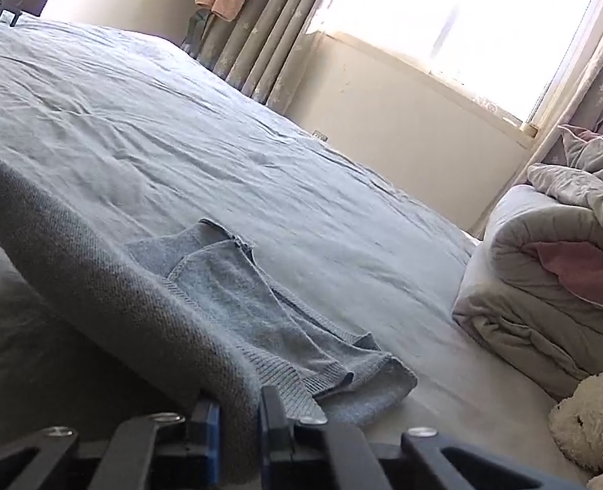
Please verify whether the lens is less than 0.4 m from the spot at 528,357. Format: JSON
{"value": false}

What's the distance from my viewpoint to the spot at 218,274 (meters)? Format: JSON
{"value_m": 0.437}

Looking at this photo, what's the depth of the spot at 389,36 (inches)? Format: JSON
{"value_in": 102.3}

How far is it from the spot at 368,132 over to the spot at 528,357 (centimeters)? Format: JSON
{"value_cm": 214.8}

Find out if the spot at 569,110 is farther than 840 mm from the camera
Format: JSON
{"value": true}

